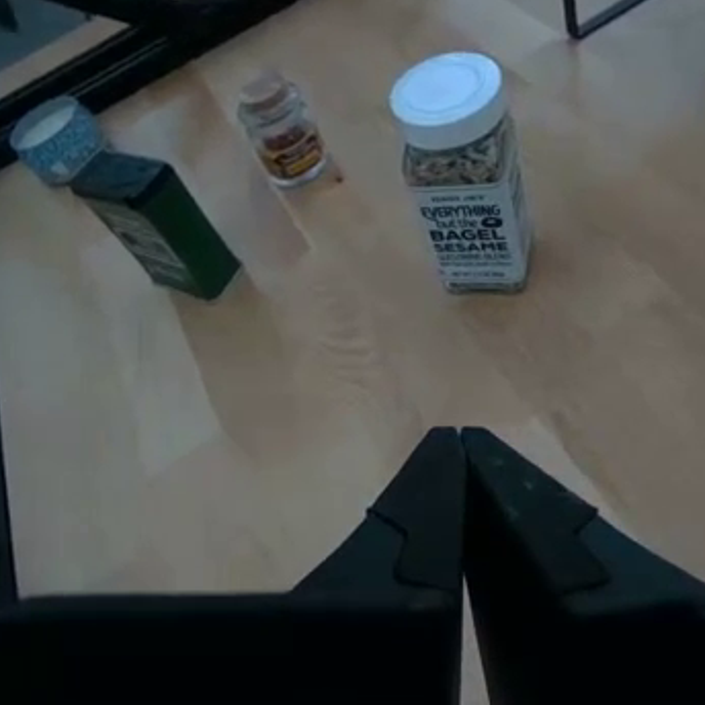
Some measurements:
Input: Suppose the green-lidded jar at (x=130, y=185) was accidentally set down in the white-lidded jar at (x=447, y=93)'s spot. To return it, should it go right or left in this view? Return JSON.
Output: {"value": "left"}
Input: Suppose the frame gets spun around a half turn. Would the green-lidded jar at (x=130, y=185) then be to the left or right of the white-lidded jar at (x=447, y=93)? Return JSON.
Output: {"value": "right"}
